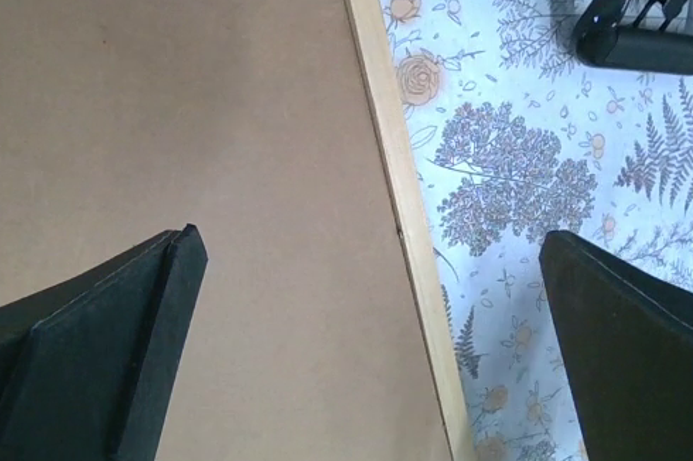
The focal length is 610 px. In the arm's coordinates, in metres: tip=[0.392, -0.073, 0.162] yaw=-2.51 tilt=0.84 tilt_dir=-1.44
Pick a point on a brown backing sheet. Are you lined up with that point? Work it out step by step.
Brown backing sheet: pixel (68, 84)
Spot straight below the gripper: (220, 157)
Offset right in the picture ≈ -0.060 m
Offset up in the picture ≈ 0.034 m
Picture right, in the arm's axes = (cos(yaw), sin(yaw)) = (cos(-2.51), sin(-2.51)) = (-0.807, -0.590)
Picture up, in the arm's axes = (-sin(yaw), cos(yaw)) = (0.590, -0.807)
Move = offset right × picture right + offset up × picture up = -0.060 × (-0.807, -0.590) + 0.034 × (0.590, -0.807) = (0.068, 0.008) m
Target = tip + move = (0.392, -0.073) + (0.068, 0.008) = (0.460, -0.065) m
Length of the move = √(0.068² + 0.008²) = 0.068 m
Lined up (within 0.02 m)? 0.068 ≥ 0.02, so no
